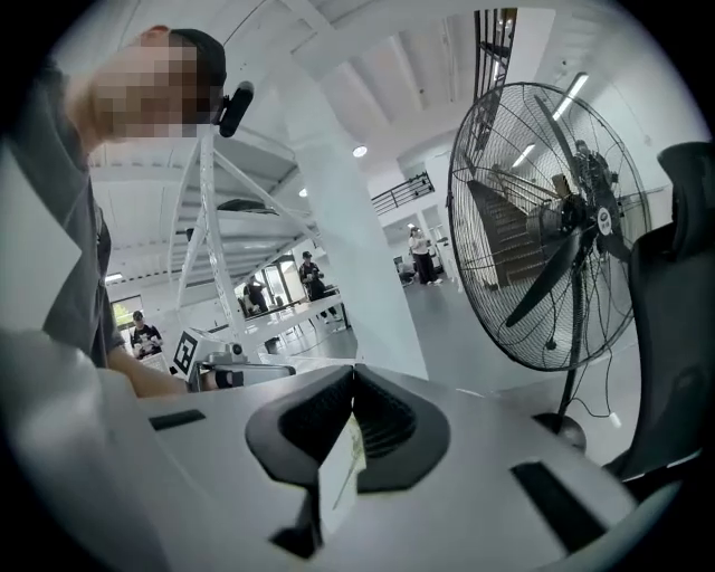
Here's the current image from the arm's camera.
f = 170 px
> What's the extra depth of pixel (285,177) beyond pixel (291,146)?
0.232 meters
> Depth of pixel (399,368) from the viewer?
0.730 meters
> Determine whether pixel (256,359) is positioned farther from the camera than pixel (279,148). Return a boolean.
False
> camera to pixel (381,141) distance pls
4.694 meters
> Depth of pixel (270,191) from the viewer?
1.012 meters
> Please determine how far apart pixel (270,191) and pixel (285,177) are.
0.160 meters
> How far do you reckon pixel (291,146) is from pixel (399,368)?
1.245 meters
